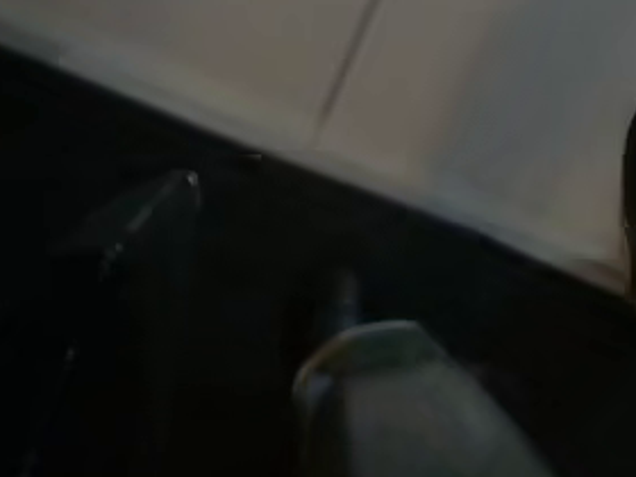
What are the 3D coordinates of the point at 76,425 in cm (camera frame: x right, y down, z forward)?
(-1.8, 1.4, 7.7)

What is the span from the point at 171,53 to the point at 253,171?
98mm

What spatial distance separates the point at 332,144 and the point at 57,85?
0.615ft

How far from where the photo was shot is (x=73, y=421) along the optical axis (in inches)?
3.01

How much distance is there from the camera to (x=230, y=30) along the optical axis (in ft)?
2.021

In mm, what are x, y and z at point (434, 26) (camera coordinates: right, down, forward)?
(81, -145, 621)

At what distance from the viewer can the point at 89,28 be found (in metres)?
0.621

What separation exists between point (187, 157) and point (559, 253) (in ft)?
0.891

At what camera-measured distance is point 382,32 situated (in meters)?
0.621

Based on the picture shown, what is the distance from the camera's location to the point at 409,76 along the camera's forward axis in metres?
0.624

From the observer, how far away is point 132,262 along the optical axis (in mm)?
91

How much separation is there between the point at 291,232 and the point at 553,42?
225 millimetres

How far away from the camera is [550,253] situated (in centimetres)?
66.4

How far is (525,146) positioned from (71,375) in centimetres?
59.1

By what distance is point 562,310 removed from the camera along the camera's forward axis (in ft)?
2.199

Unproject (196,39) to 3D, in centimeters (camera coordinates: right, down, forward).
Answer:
(-8.0, -13.2, 61.7)

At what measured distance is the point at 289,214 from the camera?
65.8cm

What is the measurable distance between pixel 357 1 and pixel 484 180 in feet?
0.504
